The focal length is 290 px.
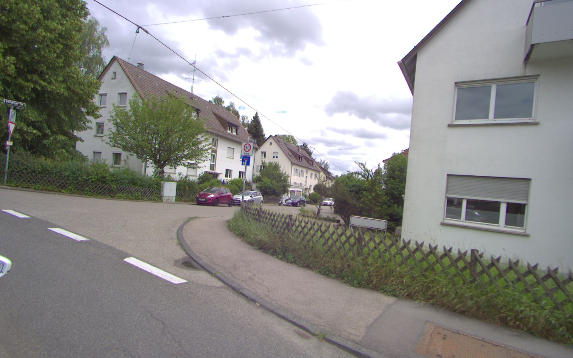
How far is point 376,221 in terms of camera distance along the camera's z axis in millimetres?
15949

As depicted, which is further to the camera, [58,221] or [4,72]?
[4,72]

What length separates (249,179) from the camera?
43.7 meters

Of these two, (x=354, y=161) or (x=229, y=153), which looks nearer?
(x=354, y=161)

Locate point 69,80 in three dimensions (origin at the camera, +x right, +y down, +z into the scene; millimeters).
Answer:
(-13644, -6376, 18369)

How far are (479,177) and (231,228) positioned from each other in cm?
800

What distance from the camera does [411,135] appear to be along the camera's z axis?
33.1 feet

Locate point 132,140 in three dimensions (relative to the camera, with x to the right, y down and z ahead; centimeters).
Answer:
(-1210, -348, 2303)

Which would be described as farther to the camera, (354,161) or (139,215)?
(354,161)

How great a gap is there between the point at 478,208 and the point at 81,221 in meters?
13.4

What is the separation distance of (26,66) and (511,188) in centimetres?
2426

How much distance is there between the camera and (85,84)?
60.4 feet

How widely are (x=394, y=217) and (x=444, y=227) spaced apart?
28.8ft

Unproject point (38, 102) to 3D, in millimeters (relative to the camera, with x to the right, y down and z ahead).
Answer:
(-16762, -5454, 19827)

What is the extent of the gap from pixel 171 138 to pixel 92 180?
18.9 ft

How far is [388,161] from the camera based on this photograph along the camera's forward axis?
113 ft

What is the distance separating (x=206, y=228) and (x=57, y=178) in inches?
477

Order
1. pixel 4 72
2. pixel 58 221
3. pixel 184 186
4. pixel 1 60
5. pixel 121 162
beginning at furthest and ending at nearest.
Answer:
1. pixel 121 162
2. pixel 184 186
3. pixel 4 72
4. pixel 1 60
5. pixel 58 221

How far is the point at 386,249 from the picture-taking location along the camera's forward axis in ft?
16.8

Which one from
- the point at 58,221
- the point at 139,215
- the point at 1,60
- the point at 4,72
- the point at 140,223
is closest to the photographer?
the point at 58,221

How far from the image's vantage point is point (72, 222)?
25.1 ft

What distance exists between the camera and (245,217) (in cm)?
862

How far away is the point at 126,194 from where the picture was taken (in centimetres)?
1845
